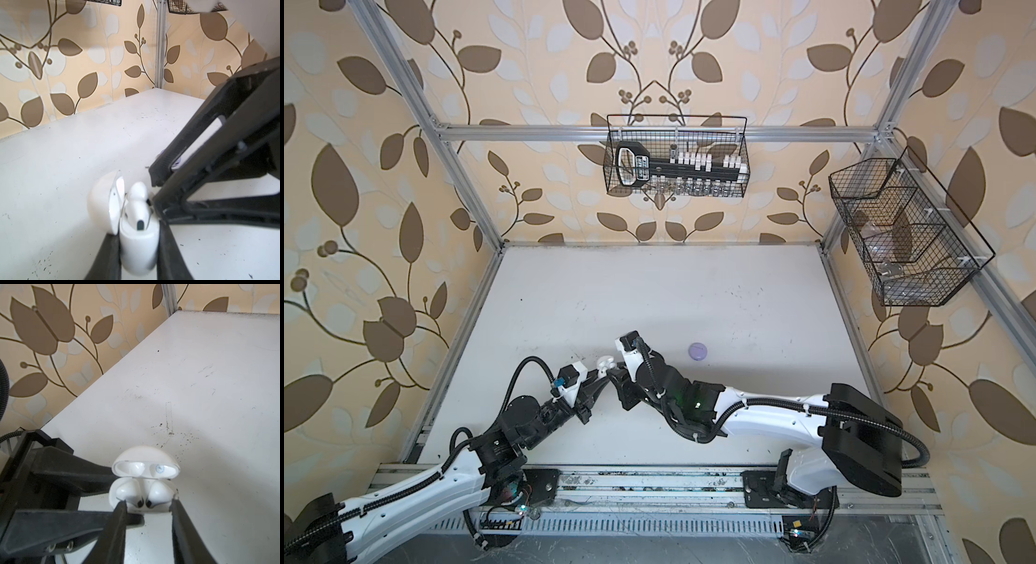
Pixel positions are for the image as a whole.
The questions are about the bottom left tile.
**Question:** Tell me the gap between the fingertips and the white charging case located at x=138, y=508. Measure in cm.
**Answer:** roughly 1.0 cm

